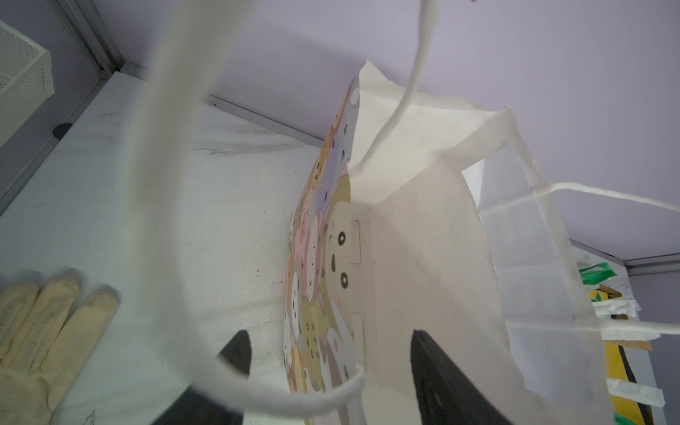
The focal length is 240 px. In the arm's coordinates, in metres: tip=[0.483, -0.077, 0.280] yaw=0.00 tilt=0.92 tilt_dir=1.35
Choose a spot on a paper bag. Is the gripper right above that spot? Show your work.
Paper bag: at (423, 238)
Where the gripper would land: (317, 343)
Error right in the picture: about 0.129 m
Error up in the picture: about 0.083 m
Picture right, in the arm's axes = (cos(yaw), sin(yaw)) = (cos(0.00), sin(0.00)) = (1.000, 0.000)
Picture up, in the arm's axes = (-sin(yaw), cos(yaw)) = (0.000, 1.000)
Move = error right * picture right + error up * picture up = 0.129 * (1.000, 0.000) + 0.083 * (0.000, 1.000) = (0.129, 0.083) m
New position = tip + move = (0.483, -0.077) + (0.129, 0.083) = (0.612, 0.006) m
Distance to move = sqrt(0.129^2 + 0.083^2) = 0.153 m
Lined up (within 0.02 m)? 0.153 >= 0.02, so no
